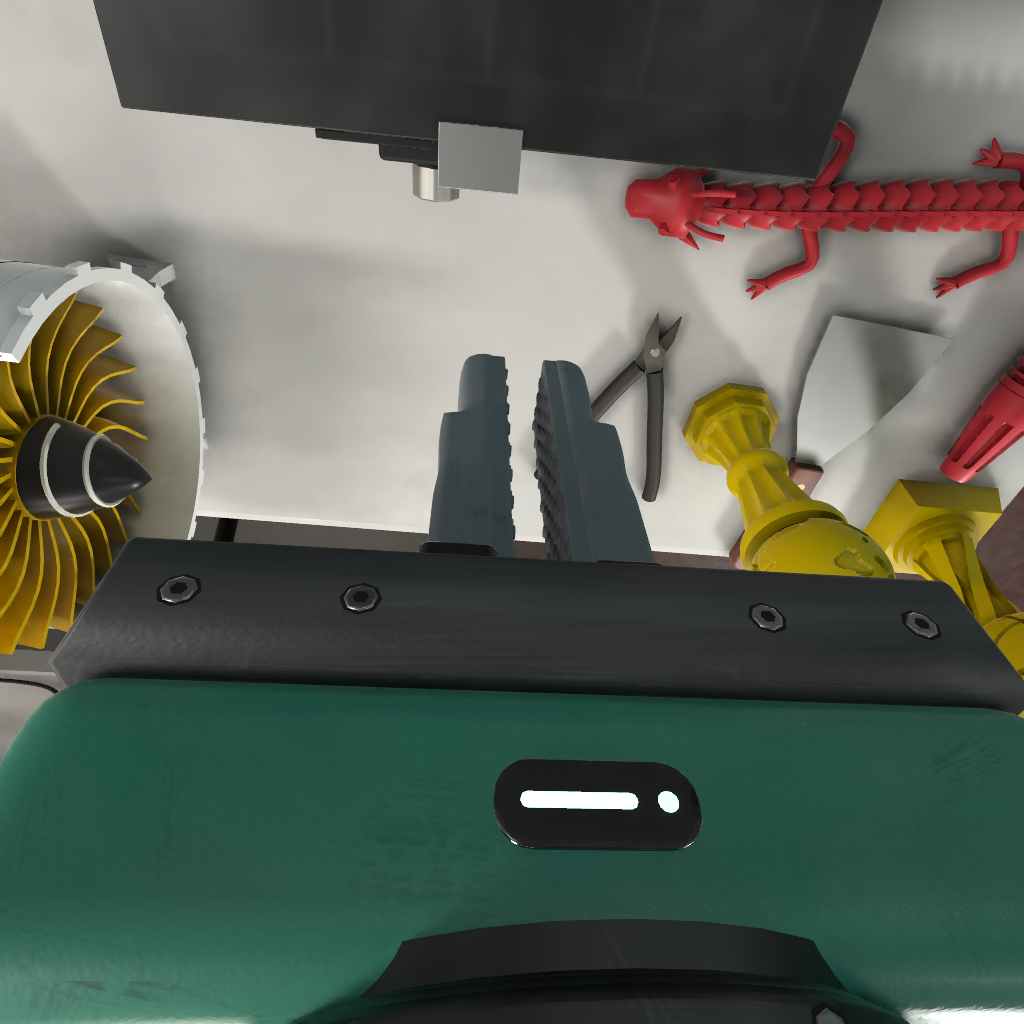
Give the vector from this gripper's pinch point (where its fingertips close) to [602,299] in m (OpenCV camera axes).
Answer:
(0.050, -0.091, 0.192)

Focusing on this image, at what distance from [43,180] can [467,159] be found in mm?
247

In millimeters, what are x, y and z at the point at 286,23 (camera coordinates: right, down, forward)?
(-68, -147, 185)

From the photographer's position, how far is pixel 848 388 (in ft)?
1.27

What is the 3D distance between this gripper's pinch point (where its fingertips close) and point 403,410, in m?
0.25

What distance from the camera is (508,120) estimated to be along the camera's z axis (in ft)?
0.66

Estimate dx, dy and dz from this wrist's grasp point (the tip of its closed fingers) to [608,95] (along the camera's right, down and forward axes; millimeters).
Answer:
(29, -103, 36)

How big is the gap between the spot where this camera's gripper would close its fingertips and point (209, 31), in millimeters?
149

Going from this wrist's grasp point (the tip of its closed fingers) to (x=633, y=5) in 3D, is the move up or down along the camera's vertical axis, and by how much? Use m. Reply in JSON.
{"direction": "up", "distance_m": 0.120}

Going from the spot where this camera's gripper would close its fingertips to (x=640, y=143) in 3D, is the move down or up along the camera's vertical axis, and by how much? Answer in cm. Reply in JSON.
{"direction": "up", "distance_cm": 9.3}

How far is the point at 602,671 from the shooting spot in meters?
0.07

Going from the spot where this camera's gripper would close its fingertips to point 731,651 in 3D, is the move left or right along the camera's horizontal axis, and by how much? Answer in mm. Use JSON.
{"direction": "right", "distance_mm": 24}

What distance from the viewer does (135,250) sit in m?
0.33

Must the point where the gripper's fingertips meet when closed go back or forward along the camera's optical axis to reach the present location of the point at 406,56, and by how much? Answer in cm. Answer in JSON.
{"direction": "forward", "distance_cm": 2.9}

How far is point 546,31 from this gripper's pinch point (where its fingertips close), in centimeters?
11.8

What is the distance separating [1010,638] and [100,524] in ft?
1.71

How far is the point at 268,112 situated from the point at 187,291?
0.18 meters

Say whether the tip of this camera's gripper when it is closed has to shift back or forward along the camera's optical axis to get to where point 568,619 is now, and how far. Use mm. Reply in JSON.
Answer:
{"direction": "back", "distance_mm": 88}

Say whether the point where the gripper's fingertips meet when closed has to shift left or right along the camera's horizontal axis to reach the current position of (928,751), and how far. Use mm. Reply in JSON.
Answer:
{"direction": "right", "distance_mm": 41}

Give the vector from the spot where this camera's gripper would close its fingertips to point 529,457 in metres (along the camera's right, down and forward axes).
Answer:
(0.010, -0.006, 0.264)
